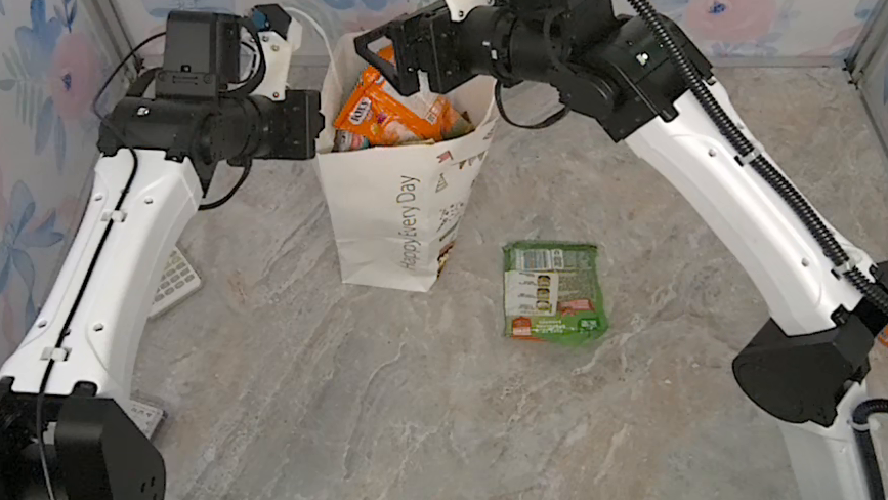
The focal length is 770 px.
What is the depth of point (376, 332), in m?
0.943
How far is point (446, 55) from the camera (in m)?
0.625
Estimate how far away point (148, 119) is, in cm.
56.0
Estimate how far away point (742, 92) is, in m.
1.194
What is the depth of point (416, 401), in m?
0.888
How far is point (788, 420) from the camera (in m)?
0.560
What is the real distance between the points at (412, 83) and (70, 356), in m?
0.322
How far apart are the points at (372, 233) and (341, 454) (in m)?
0.246
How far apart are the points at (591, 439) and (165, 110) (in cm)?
59.6
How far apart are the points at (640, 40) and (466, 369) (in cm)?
52.9
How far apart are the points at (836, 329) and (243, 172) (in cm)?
50.2
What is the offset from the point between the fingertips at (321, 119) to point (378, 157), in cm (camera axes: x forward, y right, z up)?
-3.1, 6.5, -4.0
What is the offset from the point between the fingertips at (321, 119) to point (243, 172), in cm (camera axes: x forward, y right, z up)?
-11.1, -5.4, -5.3
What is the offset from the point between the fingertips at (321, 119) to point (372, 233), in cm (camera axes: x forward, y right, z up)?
6.5, 4.8, -13.0
